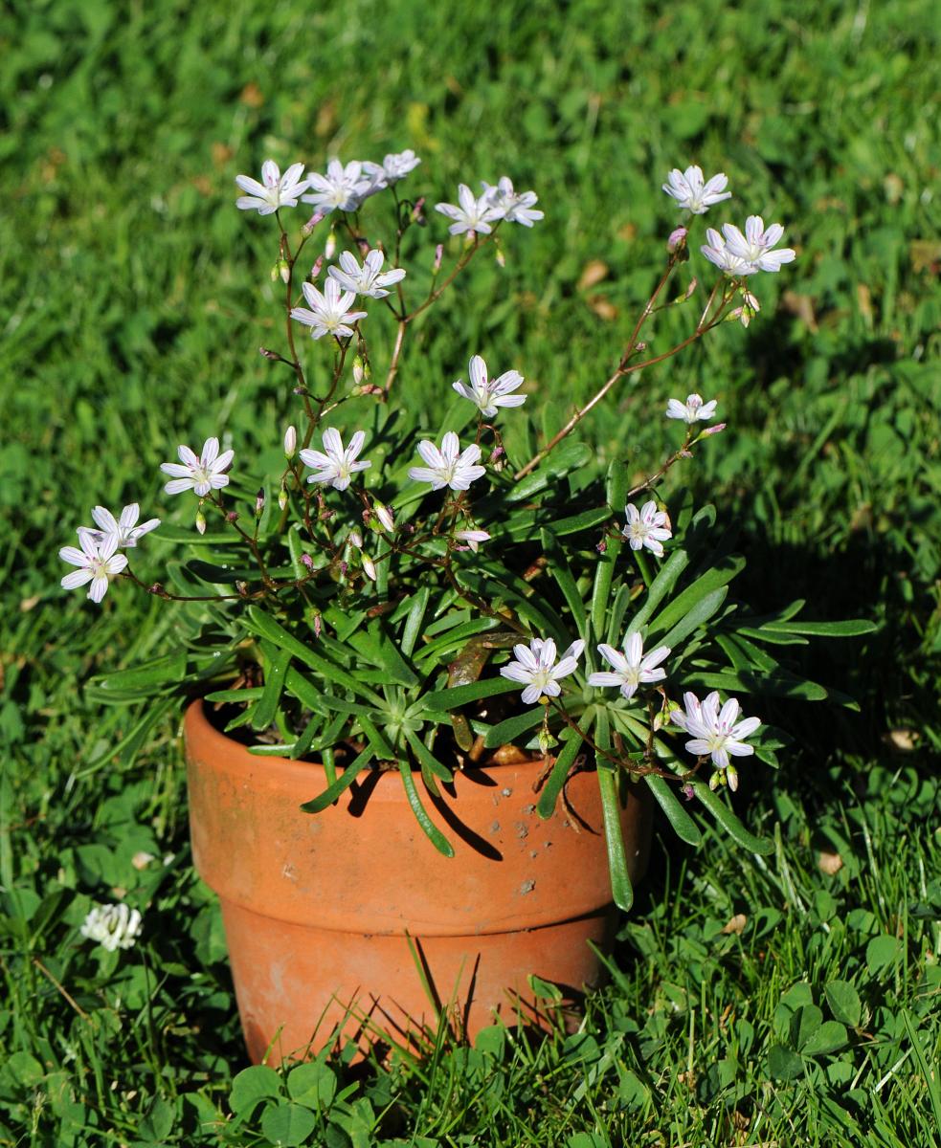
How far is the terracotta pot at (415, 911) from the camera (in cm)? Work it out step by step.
Edge pixels: (192, 858), (608, 861)
Physical size ≈ 12.7 cm
Size in the image = √((608 − 192)² + (861 − 858)²) = 416 px
Focal length ≈ 4320 px
Distance from the camera = focal length × physical size ÷ size in the image = 4320 × 12.7 ÷ 416 = 131.9 cm
